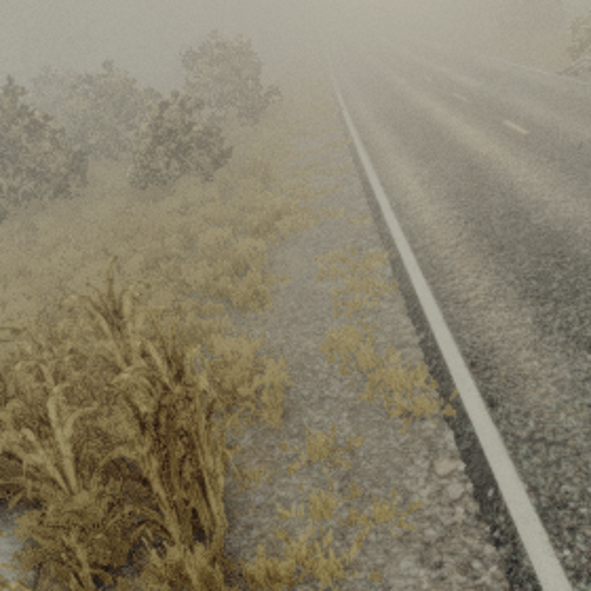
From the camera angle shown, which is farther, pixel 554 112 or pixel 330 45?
pixel 330 45

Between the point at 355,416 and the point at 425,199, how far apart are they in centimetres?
622

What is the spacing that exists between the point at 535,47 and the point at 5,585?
104 feet

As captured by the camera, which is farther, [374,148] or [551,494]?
[374,148]

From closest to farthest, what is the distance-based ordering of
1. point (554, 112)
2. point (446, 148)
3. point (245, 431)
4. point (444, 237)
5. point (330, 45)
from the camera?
point (245, 431)
point (444, 237)
point (446, 148)
point (554, 112)
point (330, 45)

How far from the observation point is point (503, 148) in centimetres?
1397

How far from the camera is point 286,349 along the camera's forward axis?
27.5ft

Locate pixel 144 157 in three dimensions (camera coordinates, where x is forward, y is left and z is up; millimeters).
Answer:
(16993, 3868, 3617)

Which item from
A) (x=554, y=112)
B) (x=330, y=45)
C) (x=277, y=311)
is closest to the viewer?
(x=277, y=311)

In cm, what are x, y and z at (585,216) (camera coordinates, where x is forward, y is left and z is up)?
(965, -419, 119)

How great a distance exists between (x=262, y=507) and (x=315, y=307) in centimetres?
376

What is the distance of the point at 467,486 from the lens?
5635 mm

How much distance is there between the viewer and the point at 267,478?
6.20 meters

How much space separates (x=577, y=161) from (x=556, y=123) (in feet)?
11.6

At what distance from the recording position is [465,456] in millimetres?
5925

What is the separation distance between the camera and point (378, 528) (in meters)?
5.49

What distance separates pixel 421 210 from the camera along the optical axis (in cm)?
1159

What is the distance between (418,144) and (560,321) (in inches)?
379

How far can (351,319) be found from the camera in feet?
28.7

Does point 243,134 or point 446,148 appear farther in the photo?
point 243,134

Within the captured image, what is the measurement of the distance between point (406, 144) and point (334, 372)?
396 inches

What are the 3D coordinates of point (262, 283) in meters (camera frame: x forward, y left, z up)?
(10.44, 0.50, 0.24)
